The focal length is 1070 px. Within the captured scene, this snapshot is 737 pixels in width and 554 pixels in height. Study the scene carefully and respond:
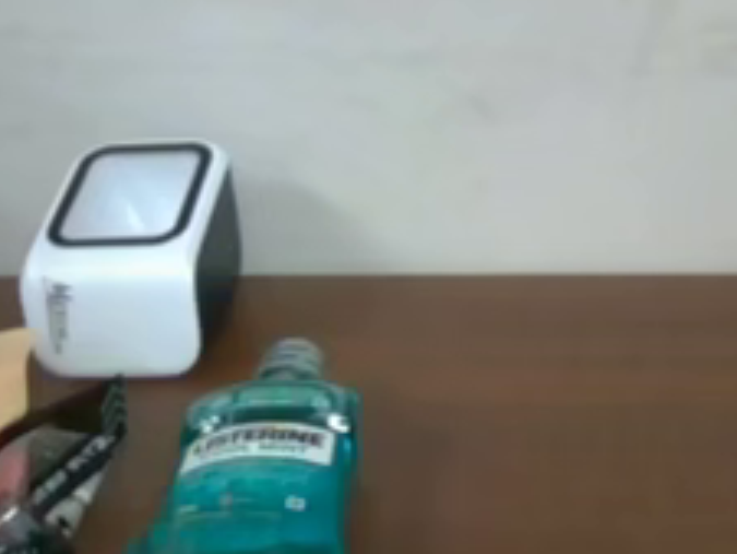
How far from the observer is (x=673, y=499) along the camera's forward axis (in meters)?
0.409

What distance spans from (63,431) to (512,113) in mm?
299

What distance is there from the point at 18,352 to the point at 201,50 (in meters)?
0.216

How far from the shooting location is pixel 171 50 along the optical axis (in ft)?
2.084

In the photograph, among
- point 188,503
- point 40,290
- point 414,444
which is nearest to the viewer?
point 188,503

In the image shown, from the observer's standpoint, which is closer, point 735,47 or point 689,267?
point 735,47

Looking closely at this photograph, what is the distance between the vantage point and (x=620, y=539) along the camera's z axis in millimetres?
388

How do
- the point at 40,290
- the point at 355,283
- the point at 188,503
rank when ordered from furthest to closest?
the point at 355,283, the point at 40,290, the point at 188,503

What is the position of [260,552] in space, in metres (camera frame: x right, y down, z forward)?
(-0.036, 0.093, 0.356)

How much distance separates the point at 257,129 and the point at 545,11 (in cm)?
18.0

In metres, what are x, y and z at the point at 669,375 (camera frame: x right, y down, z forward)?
(0.146, 0.047, 0.502)

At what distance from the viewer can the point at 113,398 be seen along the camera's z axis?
1.614 ft

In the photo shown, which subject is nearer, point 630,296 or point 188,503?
point 188,503

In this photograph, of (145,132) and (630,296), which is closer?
(630,296)

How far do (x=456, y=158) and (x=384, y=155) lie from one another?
42 millimetres

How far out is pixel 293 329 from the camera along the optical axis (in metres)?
0.595

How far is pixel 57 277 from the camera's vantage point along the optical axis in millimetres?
543

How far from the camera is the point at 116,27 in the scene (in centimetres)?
63.7

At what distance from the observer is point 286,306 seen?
62.4cm

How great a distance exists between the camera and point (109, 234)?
56.2 cm

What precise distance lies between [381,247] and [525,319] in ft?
0.383

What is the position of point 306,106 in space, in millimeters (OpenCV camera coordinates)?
(-34, -96, 631)

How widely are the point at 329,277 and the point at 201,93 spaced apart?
0.129 metres
